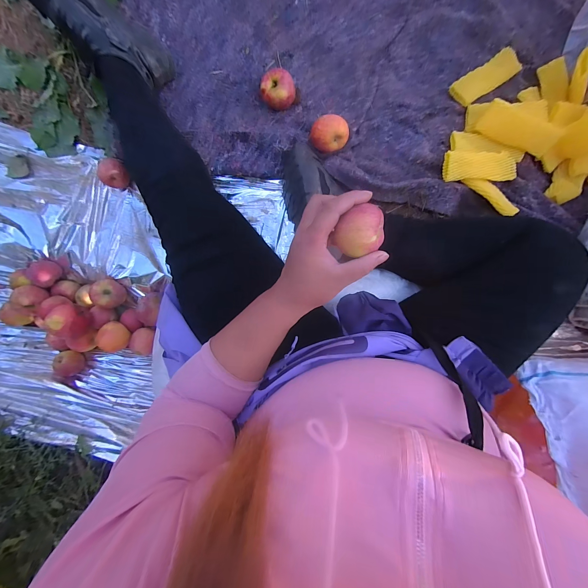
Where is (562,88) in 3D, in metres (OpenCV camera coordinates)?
(0.599, -0.459, 0.599)

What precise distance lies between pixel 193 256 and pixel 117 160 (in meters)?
0.370

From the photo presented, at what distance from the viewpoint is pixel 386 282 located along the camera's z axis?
57.2 cm

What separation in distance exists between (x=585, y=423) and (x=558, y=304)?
211mm

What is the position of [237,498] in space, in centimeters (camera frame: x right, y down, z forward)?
(-3.6, 13.0, 17.1)

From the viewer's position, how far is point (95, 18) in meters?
0.545

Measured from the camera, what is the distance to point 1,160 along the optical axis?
704 mm

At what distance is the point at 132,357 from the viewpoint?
73.2 centimetres

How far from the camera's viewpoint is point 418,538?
0.599 feet

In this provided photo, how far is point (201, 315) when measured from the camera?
0.510 m

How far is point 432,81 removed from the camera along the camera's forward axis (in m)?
0.636

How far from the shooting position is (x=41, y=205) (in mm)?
713

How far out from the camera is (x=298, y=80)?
2.148 feet

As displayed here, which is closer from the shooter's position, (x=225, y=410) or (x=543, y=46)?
(x=225, y=410)

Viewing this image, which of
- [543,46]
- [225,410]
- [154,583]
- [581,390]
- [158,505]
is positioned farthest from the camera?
[543,46]

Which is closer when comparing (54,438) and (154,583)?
(154,583)

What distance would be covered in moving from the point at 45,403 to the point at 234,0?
1.086 meters

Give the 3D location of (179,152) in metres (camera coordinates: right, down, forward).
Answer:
(-0.225, -0.278, 0.527)

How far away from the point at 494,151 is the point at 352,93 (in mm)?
344

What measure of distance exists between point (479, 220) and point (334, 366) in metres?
0.370

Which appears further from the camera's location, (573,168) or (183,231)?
(573,168)

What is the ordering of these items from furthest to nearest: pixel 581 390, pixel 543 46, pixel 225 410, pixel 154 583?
pixel 543 46 → pixel 581 390 → pixel 225 410 → pixel 154 583

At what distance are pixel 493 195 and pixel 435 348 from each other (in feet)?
1.323
